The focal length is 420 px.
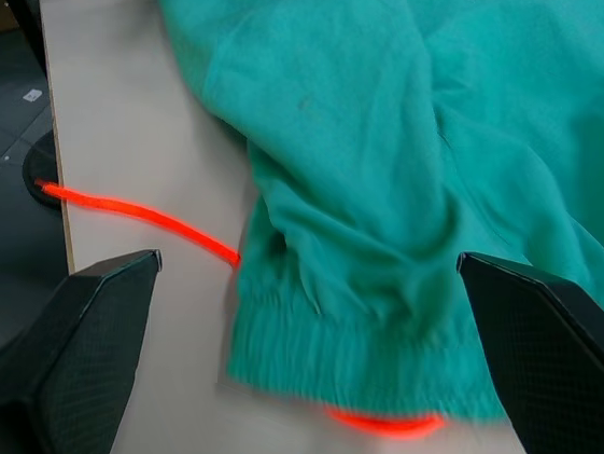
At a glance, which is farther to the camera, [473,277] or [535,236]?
[535,236]

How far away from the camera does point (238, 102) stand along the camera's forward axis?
0.611 feet

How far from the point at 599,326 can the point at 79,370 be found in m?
0.078

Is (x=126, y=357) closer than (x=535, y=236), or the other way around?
(x=126, y=357)

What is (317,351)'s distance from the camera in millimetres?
142

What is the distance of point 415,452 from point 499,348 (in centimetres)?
6.5

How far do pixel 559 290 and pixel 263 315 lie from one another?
0.099 meters

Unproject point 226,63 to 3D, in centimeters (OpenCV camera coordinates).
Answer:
(-3.6, -7.8, 20.0)

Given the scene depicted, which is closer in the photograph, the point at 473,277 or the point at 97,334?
the point at 97,334

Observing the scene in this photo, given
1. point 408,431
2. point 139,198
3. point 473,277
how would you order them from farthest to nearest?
point 139,198
point 408,431
point 473,277

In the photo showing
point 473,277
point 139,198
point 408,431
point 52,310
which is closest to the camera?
point 52,310

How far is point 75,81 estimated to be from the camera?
10.16 inches

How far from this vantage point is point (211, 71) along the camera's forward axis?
0.655ft

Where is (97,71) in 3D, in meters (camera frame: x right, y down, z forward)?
(-0.131, -0.099, 0.263)

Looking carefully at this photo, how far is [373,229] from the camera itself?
154 mm

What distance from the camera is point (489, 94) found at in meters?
0.214

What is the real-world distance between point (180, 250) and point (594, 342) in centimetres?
15.0

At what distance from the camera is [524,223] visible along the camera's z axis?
0.165 metres

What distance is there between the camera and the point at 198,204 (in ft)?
0.630

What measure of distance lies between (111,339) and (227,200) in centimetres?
12.2

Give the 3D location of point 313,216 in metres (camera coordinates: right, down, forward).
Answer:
(0.004, -0.004, 0.156)

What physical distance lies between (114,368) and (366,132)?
0.131m

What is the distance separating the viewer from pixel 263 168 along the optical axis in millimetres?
179
